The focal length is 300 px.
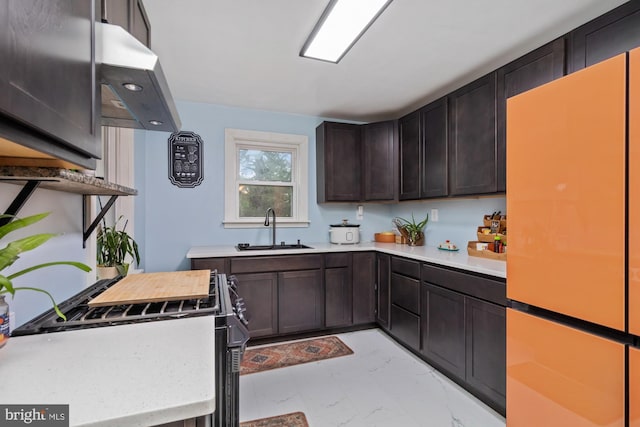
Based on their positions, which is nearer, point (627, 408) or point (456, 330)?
point (627, 408)

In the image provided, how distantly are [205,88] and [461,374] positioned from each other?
10.3 ft

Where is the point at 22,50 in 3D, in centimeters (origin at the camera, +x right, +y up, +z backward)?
(-50, 28, -50)

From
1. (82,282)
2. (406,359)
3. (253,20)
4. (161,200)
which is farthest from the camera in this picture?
(161,200)

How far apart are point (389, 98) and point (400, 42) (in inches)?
41.2

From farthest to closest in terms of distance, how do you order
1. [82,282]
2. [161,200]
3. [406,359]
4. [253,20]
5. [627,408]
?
[161,200] → [406,359] → [253,20] → [82,282] → [627,408]

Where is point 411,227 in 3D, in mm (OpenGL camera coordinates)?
(1014, -155, -3305)

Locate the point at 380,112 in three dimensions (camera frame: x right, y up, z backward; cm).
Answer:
(71, 119, -352)

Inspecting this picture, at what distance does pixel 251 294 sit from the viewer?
2707mm

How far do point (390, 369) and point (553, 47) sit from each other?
244cm

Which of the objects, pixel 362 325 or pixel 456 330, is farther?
pixel 362 325

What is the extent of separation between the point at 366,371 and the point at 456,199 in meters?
1.63

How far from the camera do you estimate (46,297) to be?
3.55 feet

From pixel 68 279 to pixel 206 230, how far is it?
1903 millimetres

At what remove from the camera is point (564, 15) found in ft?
5.85

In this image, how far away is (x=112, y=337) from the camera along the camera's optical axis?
2.82 feet

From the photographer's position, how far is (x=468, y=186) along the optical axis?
7.73 feet

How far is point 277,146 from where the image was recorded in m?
3.43

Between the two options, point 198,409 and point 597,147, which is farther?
point 597,147

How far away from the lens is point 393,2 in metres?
1.67

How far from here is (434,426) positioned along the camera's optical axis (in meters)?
1.71

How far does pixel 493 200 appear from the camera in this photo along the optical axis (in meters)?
2.49

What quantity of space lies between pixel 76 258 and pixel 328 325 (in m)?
2.19
